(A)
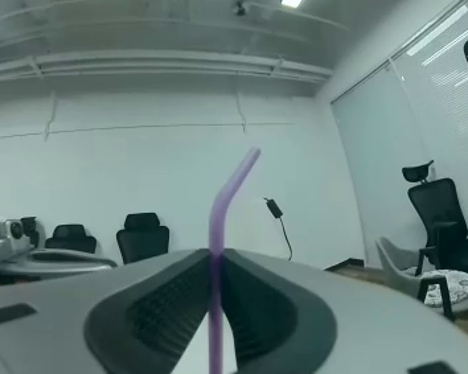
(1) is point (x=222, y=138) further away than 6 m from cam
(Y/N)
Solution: N.
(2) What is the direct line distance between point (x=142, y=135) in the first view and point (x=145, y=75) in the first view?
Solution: Approx. 0.90 m.
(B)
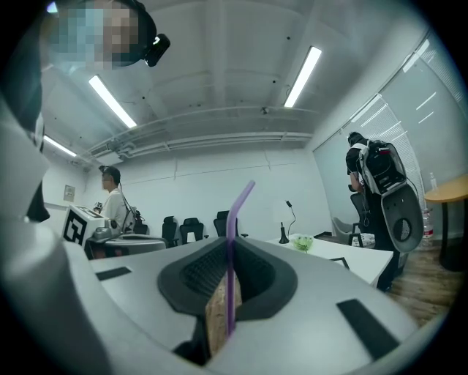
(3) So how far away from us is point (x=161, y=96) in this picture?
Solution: Approx. 1.93 m.
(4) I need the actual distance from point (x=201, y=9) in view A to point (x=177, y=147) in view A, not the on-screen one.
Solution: Approx. 1.87 m.
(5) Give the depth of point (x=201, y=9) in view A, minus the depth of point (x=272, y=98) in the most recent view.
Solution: -0.47 m.
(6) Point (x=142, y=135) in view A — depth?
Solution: Approx. 2.13 m.
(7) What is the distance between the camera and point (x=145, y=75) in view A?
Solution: Approx. 2.26 m.
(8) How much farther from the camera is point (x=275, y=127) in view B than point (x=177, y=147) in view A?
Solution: 0.79 m.
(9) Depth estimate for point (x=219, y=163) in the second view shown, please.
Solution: Approx. 2.82 m.
